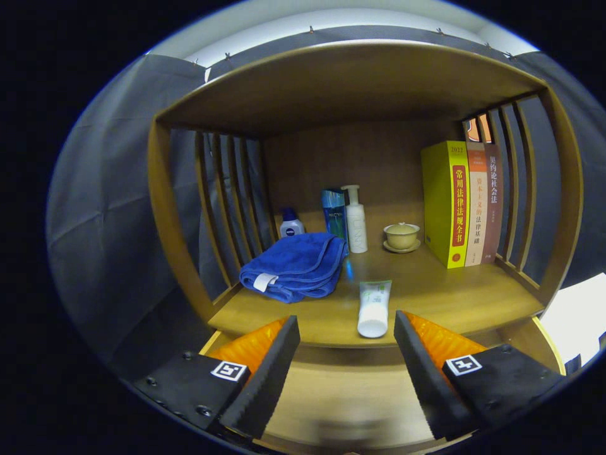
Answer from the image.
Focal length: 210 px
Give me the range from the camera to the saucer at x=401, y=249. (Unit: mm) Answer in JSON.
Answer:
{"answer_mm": 421}
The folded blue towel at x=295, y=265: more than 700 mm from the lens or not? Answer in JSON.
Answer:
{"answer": false}
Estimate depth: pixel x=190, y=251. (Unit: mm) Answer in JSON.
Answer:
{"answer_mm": 789}
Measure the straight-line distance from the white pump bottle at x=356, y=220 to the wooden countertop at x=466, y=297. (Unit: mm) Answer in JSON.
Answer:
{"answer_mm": 304}
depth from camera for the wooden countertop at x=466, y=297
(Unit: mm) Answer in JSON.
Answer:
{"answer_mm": 222}
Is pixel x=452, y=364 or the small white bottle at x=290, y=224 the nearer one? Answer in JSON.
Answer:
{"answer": "pixel x=452, y=364"}
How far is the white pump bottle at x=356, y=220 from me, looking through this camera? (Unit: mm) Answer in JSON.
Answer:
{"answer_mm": 464}
